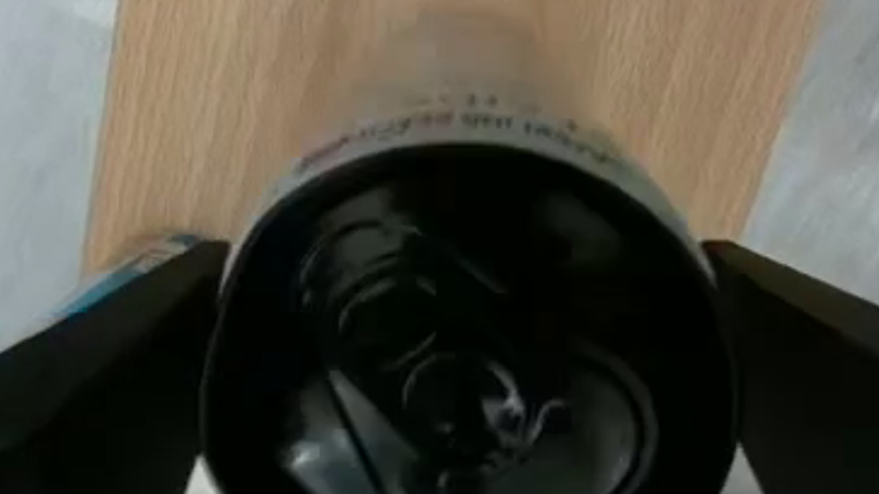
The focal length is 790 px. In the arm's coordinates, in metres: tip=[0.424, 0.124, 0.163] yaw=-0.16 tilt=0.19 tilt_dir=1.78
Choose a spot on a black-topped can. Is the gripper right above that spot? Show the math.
Black-topped can: at (466, 359)
Where the gripper would land: (457, 272)
Error right in the picture ~ 0.001 m
Error up in the picture ~ 0.002 m
Picture right, in the arm's axes = (cos(yaw), sin(yaw)) = (cos(-0.16), sin(-0.16)) = (0.987, -0.159)
Picture up, in the arm's axes = (-sin(yaw), cos(yaw)) = (0.159, 0.987)
Move = error right * picture right + error up * picture up = 0.001 * (0.987, -0.159) + 0.002 * (0.159, 0.987) = (0.001, 0.002) m
Goal = tip + move = (0.424, 0.124) + (0.001, 0.002) = (0.425, 0.126) m
Distance to move = sqrt(0.001**2 + 0.002**2) = 0.002 m
Lined up (within 0.02 m)? 0.002 < 0.02, so yes
